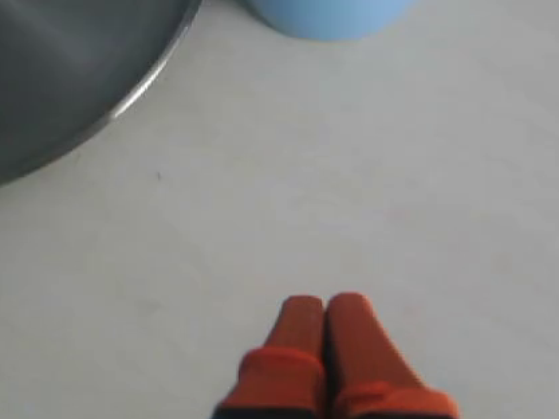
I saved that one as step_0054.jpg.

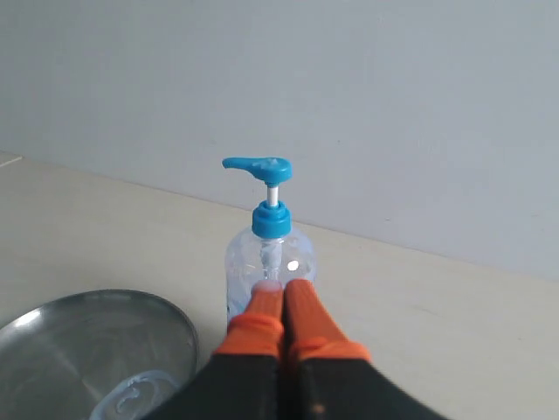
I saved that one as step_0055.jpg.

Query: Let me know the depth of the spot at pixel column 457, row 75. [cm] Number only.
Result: 52.7
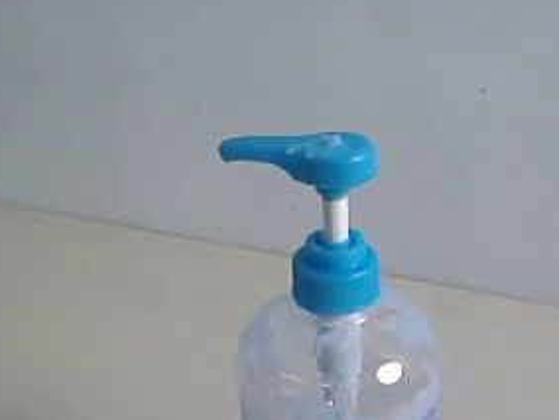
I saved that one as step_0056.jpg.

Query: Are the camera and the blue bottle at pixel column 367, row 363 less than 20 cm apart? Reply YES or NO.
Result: NO.
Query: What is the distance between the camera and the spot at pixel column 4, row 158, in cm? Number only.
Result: 86.3
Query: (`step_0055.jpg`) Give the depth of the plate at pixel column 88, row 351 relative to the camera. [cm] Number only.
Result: 49.2
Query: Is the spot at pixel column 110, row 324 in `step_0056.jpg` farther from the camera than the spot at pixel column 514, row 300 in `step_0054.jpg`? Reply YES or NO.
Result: YES.
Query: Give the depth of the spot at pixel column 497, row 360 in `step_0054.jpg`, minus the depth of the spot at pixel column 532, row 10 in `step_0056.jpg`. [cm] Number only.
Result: -35.9
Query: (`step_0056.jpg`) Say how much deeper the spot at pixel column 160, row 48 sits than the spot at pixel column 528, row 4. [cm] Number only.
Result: 14.2
